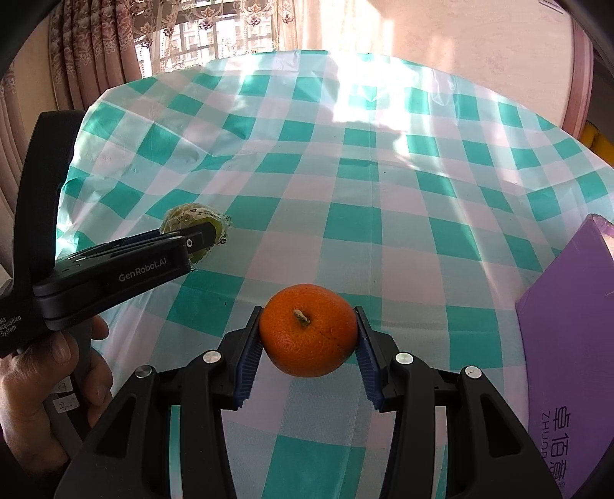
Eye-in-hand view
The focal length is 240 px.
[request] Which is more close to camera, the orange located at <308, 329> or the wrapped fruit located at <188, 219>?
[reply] the orange
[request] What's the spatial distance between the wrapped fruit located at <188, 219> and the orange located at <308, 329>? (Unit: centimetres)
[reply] 12.8cm
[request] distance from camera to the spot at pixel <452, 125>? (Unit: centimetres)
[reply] 34.5cm
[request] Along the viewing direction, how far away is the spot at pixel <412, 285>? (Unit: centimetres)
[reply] 18.3cm
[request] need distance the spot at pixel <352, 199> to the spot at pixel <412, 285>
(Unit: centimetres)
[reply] 12.4cm
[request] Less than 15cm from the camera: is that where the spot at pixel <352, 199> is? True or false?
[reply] false
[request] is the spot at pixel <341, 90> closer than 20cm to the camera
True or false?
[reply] false
